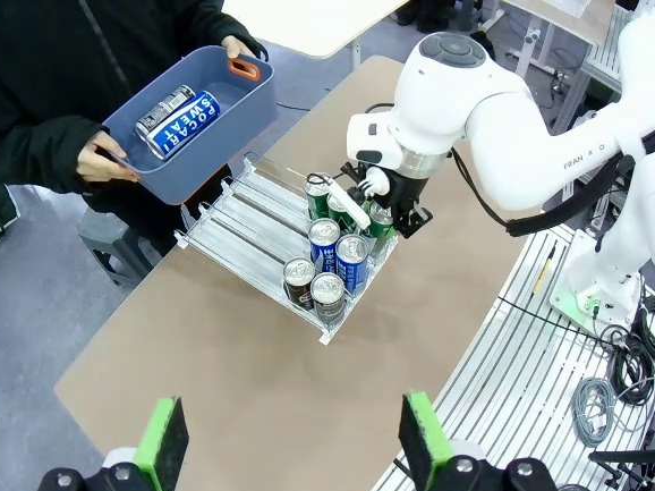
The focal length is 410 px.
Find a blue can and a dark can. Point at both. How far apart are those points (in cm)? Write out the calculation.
Blue can: pixel (187, 121), depth: about 62.8 cm
Dark can: pixel (329, 289), depth: about 62.1 cm
Difference across the image: about 35.9 cm
Depth difference = 62.8 - 62.1 = 0.7 cm
Straight-line distance = sqrt(difference across the image^2 + depth difference^2) = sqrt(35.9^2 + 0.7^2) = 35.9 cm
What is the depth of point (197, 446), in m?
0.66
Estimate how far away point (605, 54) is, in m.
1.21
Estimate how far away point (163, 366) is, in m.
0.73
